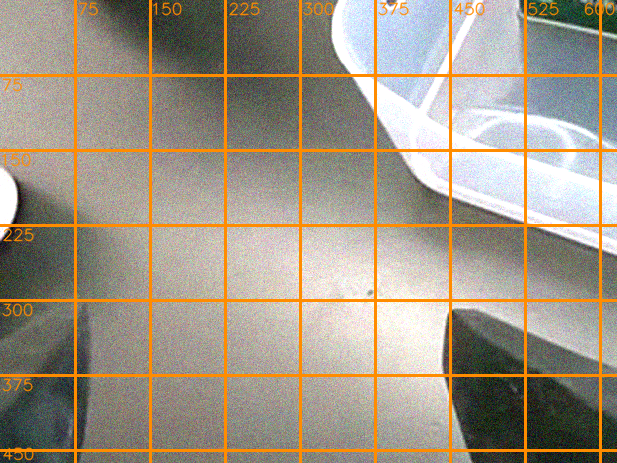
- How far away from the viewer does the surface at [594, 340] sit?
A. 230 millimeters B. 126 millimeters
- A
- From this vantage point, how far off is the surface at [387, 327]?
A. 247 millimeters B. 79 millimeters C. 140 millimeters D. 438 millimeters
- A
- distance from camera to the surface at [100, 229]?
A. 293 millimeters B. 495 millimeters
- A
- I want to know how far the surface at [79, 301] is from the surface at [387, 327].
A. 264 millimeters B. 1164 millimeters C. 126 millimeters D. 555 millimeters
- C
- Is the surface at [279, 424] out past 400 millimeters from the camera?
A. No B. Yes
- A
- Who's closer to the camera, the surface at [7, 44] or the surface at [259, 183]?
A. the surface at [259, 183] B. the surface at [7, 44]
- A
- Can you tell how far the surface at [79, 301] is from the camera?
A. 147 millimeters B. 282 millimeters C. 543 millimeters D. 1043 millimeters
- B
